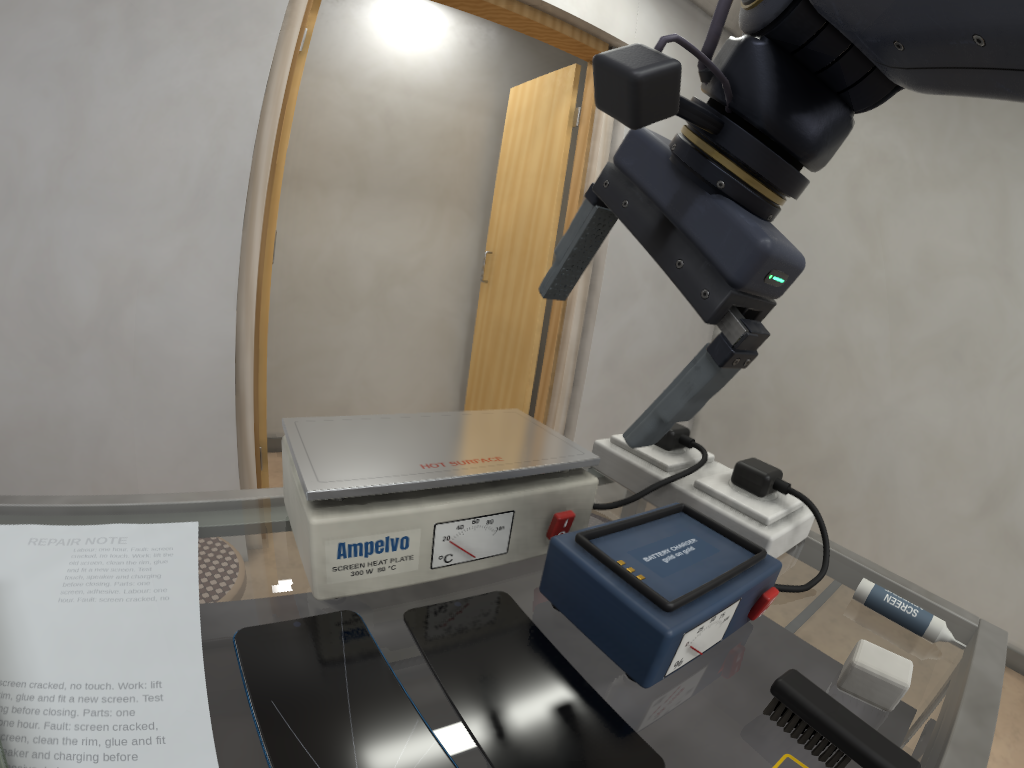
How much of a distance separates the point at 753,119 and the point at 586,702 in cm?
27.9

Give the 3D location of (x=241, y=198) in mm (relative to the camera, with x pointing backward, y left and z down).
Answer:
(-1116, 744, -510)

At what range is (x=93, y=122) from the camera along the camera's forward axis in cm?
80.3

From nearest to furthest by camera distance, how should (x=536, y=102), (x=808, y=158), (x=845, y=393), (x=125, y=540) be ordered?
(x=808, y=158)
(x=125, y=540)
(x=845, y=393)
(x=536, y=102)

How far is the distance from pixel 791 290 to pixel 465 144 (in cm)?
180.6

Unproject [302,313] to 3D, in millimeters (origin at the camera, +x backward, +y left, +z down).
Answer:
(-2151, 1006, -338)

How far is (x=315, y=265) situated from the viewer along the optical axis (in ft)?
6.954

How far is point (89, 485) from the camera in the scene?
104.5 cm

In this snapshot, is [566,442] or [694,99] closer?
[694,99]

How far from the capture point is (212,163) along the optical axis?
1.039 metres

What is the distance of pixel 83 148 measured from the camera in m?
0.812

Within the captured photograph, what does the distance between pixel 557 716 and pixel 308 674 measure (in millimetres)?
120

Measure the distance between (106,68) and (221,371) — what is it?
965 millimetres

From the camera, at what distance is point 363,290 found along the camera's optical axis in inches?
89.99

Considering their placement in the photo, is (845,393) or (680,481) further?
(845,393)

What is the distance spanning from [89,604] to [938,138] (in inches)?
101.75

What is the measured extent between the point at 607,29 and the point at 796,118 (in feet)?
6.321

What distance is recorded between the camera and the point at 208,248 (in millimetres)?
1106

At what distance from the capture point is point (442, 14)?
2011 mm

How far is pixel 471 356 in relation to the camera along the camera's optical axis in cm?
255.8

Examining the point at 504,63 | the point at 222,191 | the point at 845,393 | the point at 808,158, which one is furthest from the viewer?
the point at 504,63

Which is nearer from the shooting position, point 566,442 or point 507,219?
point 566,442

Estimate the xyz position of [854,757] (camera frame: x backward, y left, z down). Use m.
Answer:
(-0.138, -0.163, 0.177)
